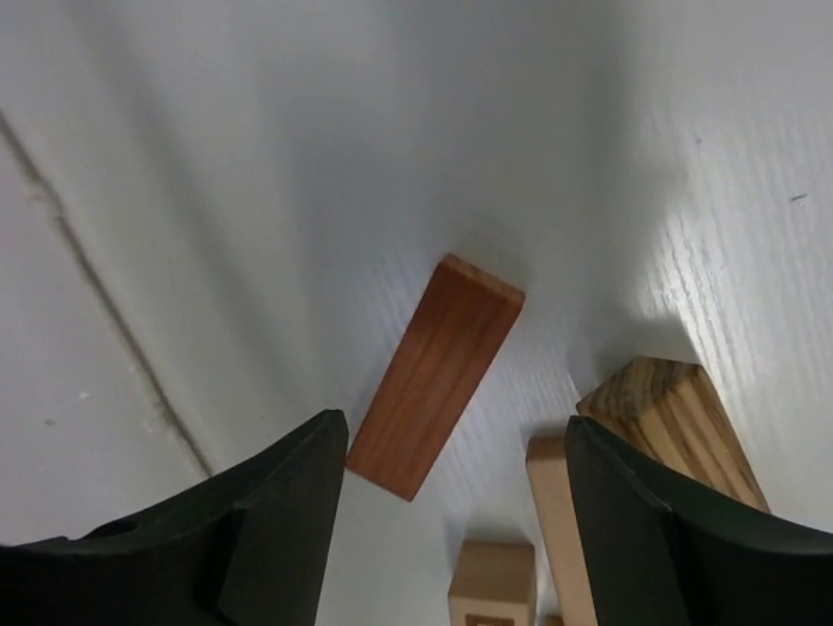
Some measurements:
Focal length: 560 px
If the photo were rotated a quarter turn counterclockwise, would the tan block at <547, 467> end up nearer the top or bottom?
Top
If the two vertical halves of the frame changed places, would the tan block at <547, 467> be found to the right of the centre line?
No
